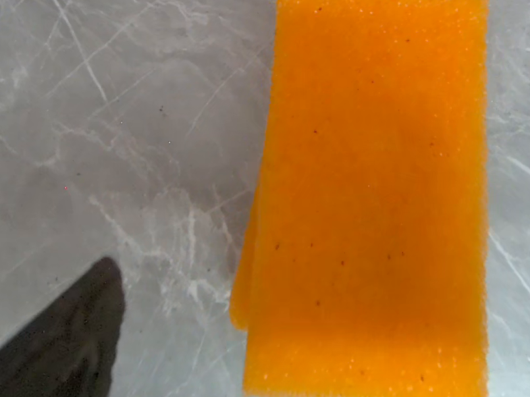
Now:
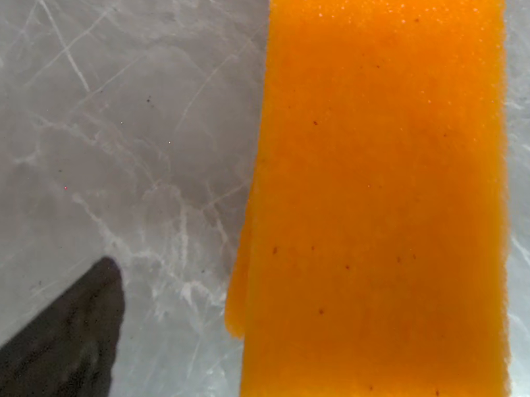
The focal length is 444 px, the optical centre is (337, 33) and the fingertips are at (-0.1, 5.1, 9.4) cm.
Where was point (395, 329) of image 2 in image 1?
[385, 321]
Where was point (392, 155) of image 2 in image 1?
[384, 162]
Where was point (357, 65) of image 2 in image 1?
[353, 80]
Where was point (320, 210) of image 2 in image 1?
[319, 211]
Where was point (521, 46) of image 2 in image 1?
[506, 65]
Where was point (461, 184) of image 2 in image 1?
[445, 189]
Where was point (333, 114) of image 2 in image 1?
[331, 124]
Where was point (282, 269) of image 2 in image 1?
[283, 264]
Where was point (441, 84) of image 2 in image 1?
[428, 99]
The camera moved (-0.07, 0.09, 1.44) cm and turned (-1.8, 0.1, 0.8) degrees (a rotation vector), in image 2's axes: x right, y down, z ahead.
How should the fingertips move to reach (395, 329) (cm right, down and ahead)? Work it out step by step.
In image 1: (385, 321)
Lens distortion: small
Corrected for the turn = (385, 321) rotated by (1.8, -0.1, -0.8) degrees = (387, 301)
Shift in y = 301 − 329 = -28 px
Pixels from centre = 301 − 33 = 268 px
Depth = (focal length × move down − pixels from centre × move ahead) ÷ shift = (444 × 0.09 − 268 × 1.44) ÷ (-28) = (39.96 − 385.92) ÷ (-28) = -345.96 ÷ (-28) = 12.4 cm
Right of the camera ≈ 1.7 cm
Down from the camera ≈ 7.8 cm
Offset = (right, down, depth) − fingertips = (1.7, 7.8, 12.4) − (-0.1, 5.1, 9.4) = (1.8, 2.7, 3.0) cm
Between the fingers? no
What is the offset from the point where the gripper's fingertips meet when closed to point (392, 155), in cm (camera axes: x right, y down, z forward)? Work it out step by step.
In image 1: (384, 162)
Lens distortion: small
Corrected for the turn = (384, 162) rotated by (1.8, -0.1, -0.8) degrees = (385, 146)
Shift in y = 146 − 155 = -9 px, too small to triangulate
Depth ≈ 12.4 cm
Right of the camera ≈ 1.6 cm
Down from the camera ≈ 3.2 cm
Offset = (right, down, depth) − fingertips = (1.6, 3.2, 12.4) − (-0.1, 5.1, 9.4) = (1.7, -1.9, 3.0) cm
Between the fingers? no
